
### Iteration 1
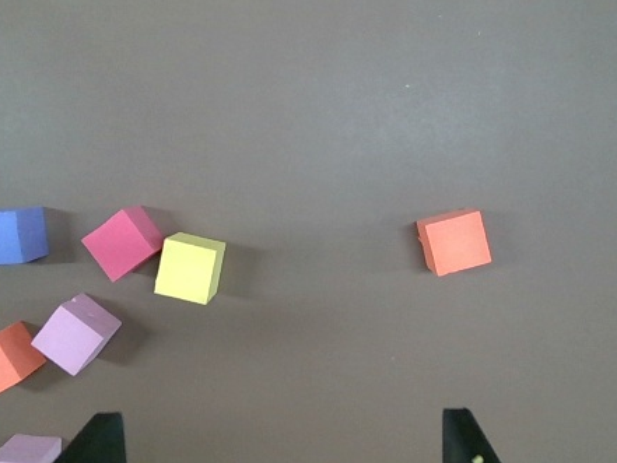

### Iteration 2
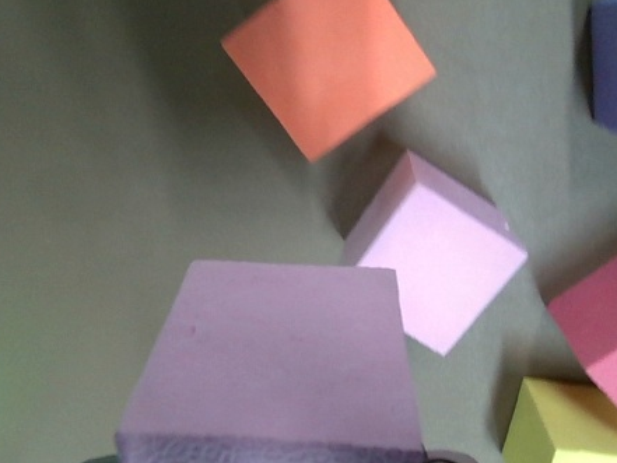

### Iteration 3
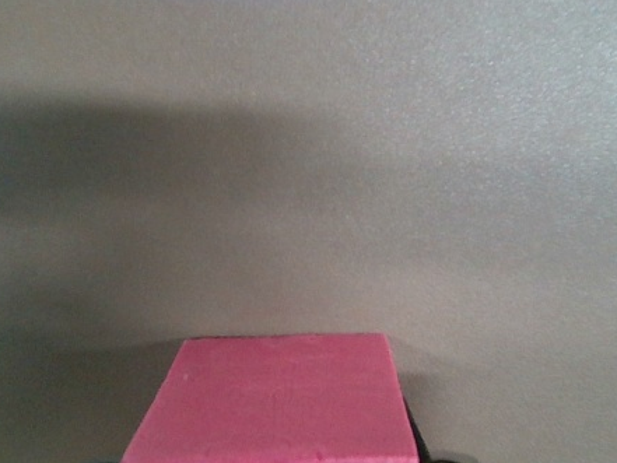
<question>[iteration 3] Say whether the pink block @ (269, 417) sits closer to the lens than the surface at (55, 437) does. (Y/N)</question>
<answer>Y</answer>
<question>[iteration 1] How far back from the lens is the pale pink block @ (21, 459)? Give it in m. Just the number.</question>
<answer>0.65</answer>
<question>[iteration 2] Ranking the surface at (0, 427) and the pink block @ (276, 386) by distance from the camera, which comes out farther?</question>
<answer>surface at (0, 427)</answer>
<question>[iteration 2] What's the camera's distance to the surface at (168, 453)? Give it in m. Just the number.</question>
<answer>0.11</answer>
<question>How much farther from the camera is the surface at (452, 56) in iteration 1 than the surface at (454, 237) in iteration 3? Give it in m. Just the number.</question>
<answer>0.47</answer>
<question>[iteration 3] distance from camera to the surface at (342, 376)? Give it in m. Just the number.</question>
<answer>0.13</answer>
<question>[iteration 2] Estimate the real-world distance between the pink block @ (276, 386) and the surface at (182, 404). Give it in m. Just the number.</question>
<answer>0.02</answer>
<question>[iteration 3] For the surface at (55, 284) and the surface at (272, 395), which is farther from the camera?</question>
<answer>surface at (55, 284)</answer>
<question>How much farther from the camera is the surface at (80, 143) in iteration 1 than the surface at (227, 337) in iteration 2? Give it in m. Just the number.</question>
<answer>0.52</answer>
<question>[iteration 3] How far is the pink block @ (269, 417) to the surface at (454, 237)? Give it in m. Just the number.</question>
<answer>0.07</answer>
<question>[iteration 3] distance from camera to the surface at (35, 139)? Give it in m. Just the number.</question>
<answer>0.15</answer>
